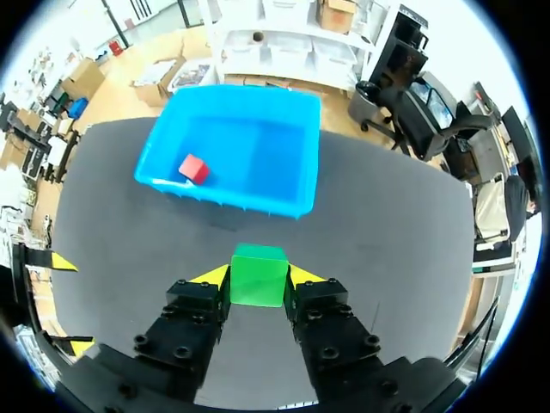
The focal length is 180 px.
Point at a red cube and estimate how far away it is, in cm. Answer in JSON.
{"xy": [194, 169], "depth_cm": 23.4}
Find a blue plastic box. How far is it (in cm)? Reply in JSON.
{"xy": [225, 198], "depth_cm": 18.1}
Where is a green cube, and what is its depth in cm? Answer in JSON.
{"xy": [259, 276], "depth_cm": 9.8}
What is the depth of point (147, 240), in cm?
24.0
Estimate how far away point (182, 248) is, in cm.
23.7
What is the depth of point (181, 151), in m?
0.28
